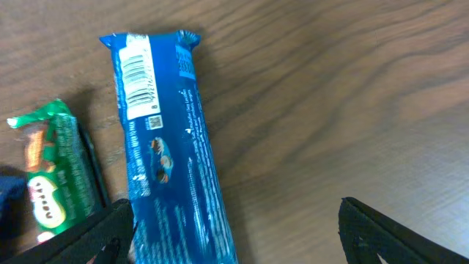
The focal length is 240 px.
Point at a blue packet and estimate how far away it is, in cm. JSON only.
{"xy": [183, 234], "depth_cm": 10.7}
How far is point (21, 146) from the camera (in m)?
0.149
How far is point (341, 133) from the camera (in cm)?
15.5
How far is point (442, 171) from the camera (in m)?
0.153
